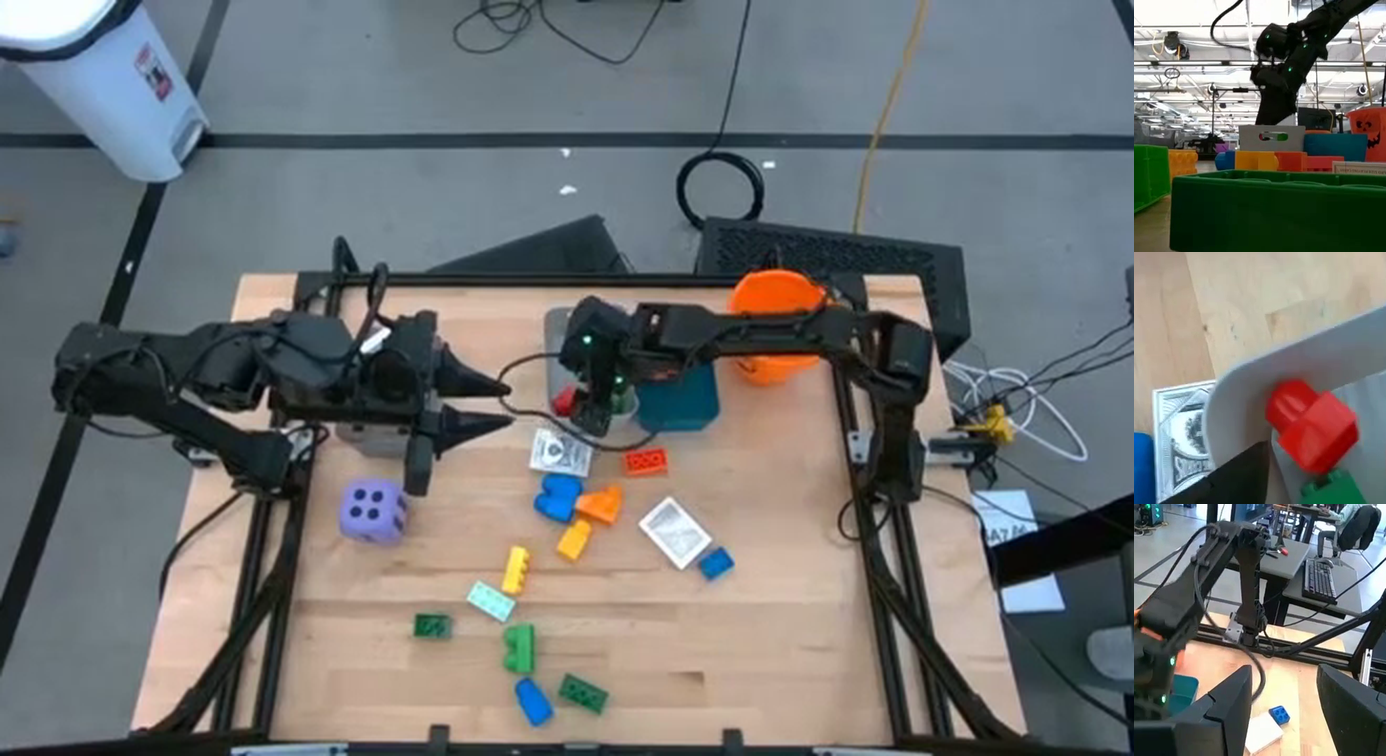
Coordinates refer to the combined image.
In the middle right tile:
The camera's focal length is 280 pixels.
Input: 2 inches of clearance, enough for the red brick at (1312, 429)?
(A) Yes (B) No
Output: (A) Yes
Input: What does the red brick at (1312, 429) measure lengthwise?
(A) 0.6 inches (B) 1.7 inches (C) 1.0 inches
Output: (B) 1.7 inches
